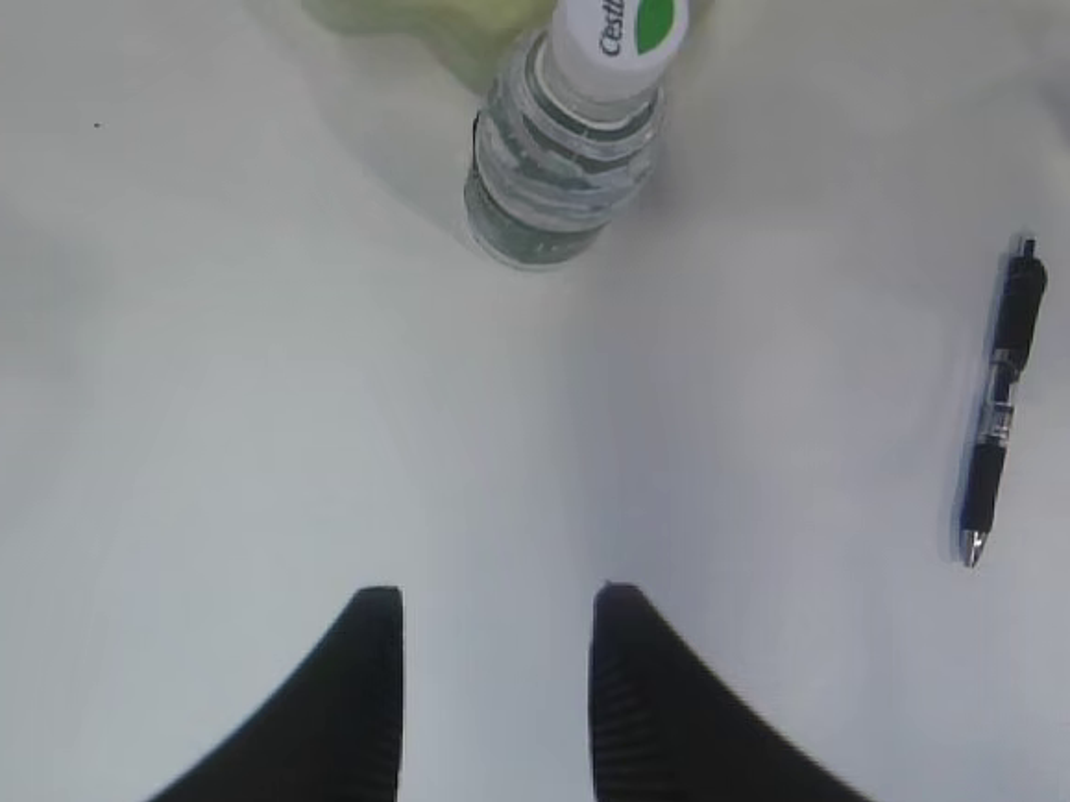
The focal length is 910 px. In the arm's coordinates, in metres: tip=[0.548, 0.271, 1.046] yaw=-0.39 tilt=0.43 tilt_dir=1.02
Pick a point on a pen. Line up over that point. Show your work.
Pen: at (1026, 272)
Going straight down, the gripper lands at: (442, 528)
Gap right in the picture ≈ 0.257 m
Gap up in the picture ≈ 0.114 m
Picture right, in the arm's axes = (cos(yaw), sin(yaw)) = (cos(-0.39), sin(-0.39)) = (0.925, -0.380)
Picture up, in the arm's axes = (-sin(yaw), cos(yaw)) = (0.380, 0.925)
Move = gap right * picture right + gap up * picture up = 0.257 * (0.925, -0.380) + 0.114 * (0.380, 0.925) = (0.281, 0.008) m
Goal = tip + move = (0.548, 0.271) + (0.281, 0.008) = (0.829, 0.279) m
Length of the move = sqrt(0.281^2 + 0.008^2) = 0.281 m
Already lined up (within 0.02 m)? 0.281 >= 0.02, so no
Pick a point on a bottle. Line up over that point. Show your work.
Bottle: at (566, 128)
Going straight down, the gripper lands at: (442, 528)
Gap right in the picture ≈ 0.030 m
Gap up in the picture ≈ 0.124 m
Picture right, in the arm's axes = (cos(yaw), sin(yaw)) = (cos(-0.39), sin(-0.39)) = (0.925, -0.380)
Picture up, in the arm's axes = (-sin(yaw), cos(yaw)) = (0.380, 0.925)
Move = gap right * picture right + gap up * picture up = 0.030 * (0.925, -0.380) + 0.124 * (0.380, 0.925) = (0.075, 0.103) m
Goal = tip + move = (0.548, 0.271) + (0.075, 0.103) = (0.623, 0.374) m
Length of the move = sqrt(0.075^2 + 0.103^2) = 0.127 m
Already lined up (within 0.02 m)? 0.127 >= 0.02, so no
